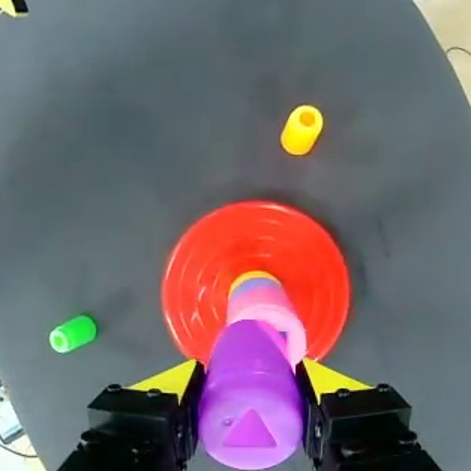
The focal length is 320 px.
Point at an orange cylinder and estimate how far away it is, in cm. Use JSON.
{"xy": [302, 128], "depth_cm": 24.3}
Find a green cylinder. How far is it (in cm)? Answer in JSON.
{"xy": [72, 335], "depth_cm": 24.7}
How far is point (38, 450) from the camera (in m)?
0.28
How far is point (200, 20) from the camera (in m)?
0.29
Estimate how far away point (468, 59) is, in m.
1.02
